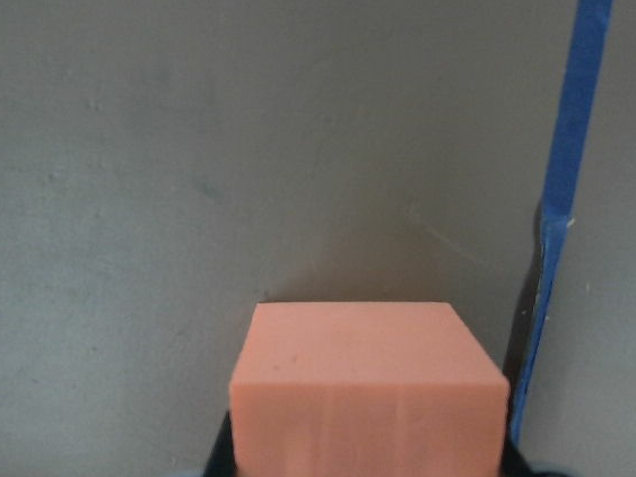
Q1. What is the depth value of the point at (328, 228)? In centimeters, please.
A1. Roughly 16.6 cm

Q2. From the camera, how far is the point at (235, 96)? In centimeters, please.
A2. Roughly 15.9 cm

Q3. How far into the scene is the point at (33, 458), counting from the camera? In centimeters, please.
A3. Roughly 18.3 cm

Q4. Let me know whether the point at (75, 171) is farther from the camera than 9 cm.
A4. Yes

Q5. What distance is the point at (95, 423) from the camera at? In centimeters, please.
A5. Roughly 18.0 cm

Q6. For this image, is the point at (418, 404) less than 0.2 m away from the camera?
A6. Yes

